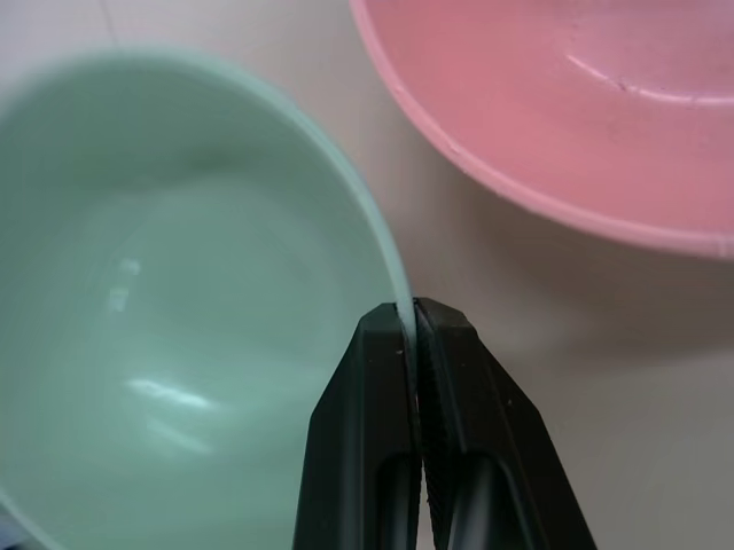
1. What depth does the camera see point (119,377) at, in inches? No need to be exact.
5 in.
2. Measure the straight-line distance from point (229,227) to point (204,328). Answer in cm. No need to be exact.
About 3 cm, straight-line.
